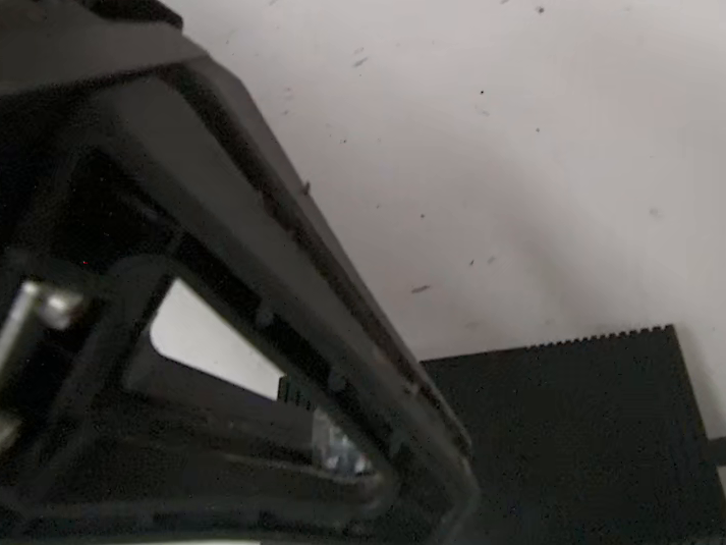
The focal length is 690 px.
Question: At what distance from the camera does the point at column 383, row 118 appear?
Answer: 0.360 meters

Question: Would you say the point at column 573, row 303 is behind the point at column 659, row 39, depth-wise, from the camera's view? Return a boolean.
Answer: False

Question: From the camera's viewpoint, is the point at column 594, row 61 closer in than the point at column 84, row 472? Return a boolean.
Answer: False

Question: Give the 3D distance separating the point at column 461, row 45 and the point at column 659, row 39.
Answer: 0.109 meters

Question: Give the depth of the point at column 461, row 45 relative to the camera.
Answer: 0.382 meters

